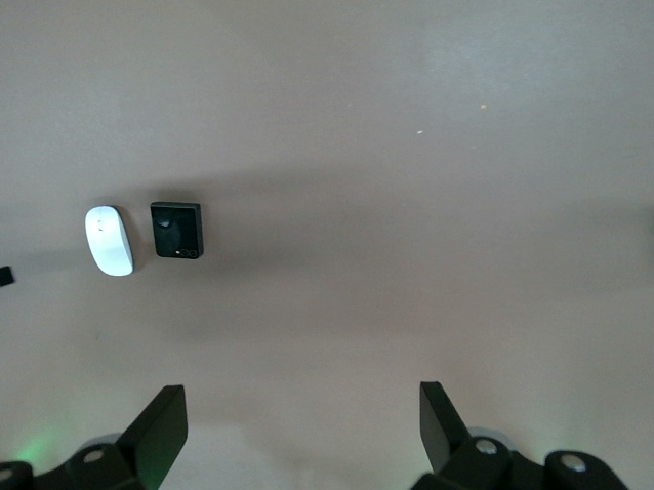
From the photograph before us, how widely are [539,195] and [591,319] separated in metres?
0.206

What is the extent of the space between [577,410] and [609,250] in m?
0.267

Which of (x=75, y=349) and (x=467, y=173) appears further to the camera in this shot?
(x=75, y=349)

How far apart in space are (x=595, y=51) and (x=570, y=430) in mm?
557

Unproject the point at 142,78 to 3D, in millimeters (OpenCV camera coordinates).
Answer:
(-253, -229, 544)

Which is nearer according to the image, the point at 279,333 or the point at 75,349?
the point at 279,333

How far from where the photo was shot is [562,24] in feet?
1.514

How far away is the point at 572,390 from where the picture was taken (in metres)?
0.606

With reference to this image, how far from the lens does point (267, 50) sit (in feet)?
1.684

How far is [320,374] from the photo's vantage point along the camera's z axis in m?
0.657

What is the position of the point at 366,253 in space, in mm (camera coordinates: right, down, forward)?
(58, 13, 581)

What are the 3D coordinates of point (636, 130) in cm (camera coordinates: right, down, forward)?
(38.3, -14.2, 48.5)

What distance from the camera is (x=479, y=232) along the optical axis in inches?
21.64

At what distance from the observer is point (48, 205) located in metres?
0.625

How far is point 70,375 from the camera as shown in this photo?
730mm

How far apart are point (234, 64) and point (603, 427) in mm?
777

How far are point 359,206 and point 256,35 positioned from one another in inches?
10.25

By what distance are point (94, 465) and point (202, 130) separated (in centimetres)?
51.9

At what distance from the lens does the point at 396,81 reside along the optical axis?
0.504 metres

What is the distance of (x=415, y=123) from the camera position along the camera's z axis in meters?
0.517

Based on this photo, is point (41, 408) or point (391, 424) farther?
point (41, 408)

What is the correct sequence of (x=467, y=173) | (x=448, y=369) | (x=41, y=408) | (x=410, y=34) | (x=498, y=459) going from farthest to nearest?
(x=41, y=408) → (x=448, y=369) → (x=467, y=173) → (x=410, y=34) → (x=498, y=459)

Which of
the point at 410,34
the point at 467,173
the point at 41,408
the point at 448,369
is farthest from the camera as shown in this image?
the point at 41,408
